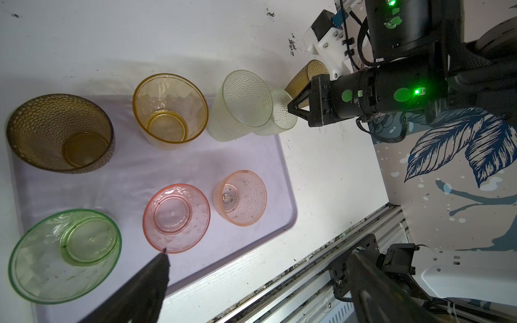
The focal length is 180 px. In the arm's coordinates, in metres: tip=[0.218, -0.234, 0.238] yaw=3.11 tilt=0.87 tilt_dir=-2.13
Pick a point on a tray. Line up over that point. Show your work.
Tray: at (115, 190)
Where the gripper would land: (181, 226)
Offset right in the picture ≈ -0.088 m
Offset up in the picture ≈ 0.048 m
Picture right, in the arm's axes = (cos(yaw), sin(yaw)) = (cos(3.11), sin(3.11)) = (-1.000, 0.032)
Picture up, in the arm's axes = (-sin(yaw), cos(yaw)) = (-0.032, -1.000)
Move = offset right · picture right + offset up · picture up = -0.088 · (-1.000, 0.032) + 0.048 · (-0.032, -1.000) = (0.086, -0.051) m
New position = tip + move = (0.218, -0.234) + (0.086, -0.051) = (0.304, -0.285) m
Length of the move = √(0.086² + (-0.051)²) = 0.100 m
Already lined up (within 0.02 m)? 0.100 ≥ 0.02, so no
